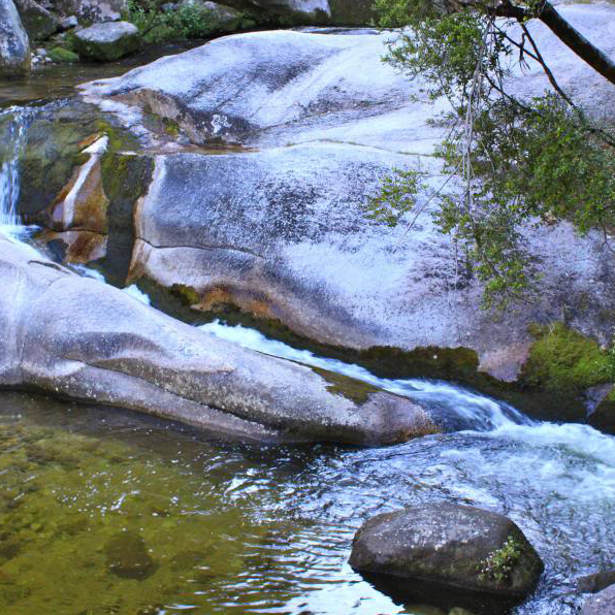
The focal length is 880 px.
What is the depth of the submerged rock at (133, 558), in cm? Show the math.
Edges: (106, 560), (155, 560)
Real span ≈ 25.9 cm
Span in the image = 155 − 106 = 49 px
Depth = focal length × real span / span in the image = 880 × 25.9 / 49 = 465.1 cm
